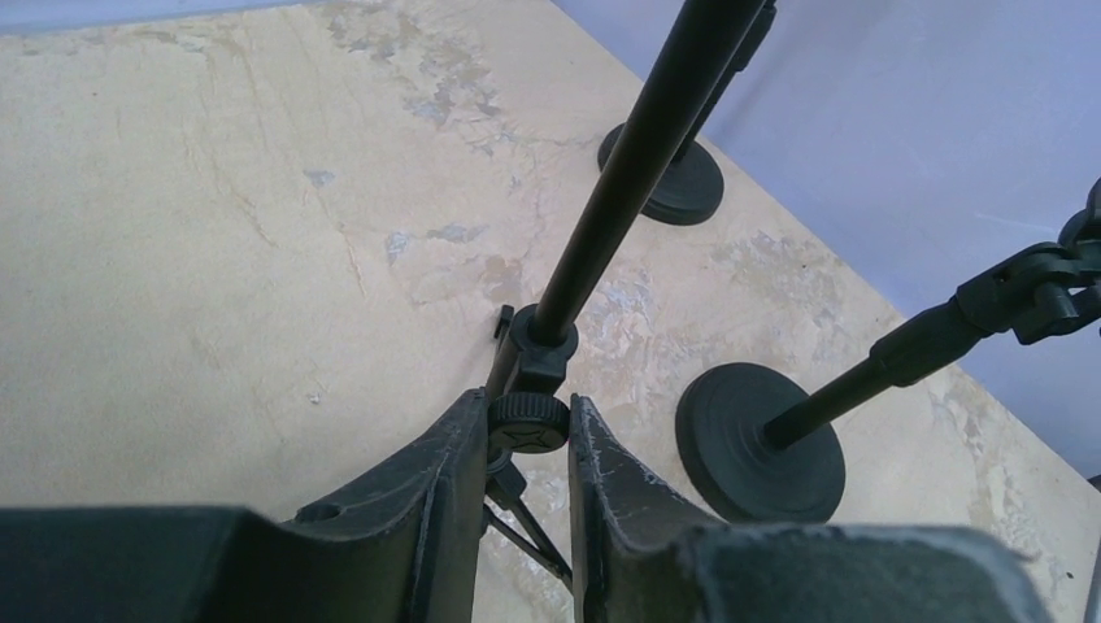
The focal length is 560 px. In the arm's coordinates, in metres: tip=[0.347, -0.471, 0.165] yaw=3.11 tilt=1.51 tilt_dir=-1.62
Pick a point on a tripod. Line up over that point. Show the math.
Tripod: pixel (616, 195)
Spot straight below the gripper: (529, 407)
Offset right in the image ≈ -0.001 m
Offset up in the image ≈ 0.009 m
Image right, in the arm's axes = (cos(yaw), sin(yaw)) = (cos(3.11), sin(3.11)) = (-1.000, 0.032)
Image up, in the arm's axes = (-sin(yaw), cos(yaw)) = (-0.032, -1.000)
Move = offset right · image right + offset up · image up = -0.001 · (-1.000, 0.032) + 0.009 · (-0.032, -1.000) = (0.001, -0.009) m
Target = tip + move = (0.347, -0.471) + (0.001, -0.009) = (0.348, -0.480) m
Distance to move = √(0.001² + (-0.009)²) = 0.009 m
Lined up before the move (within 0.02 m)? 0.009 < 0.02, so yes
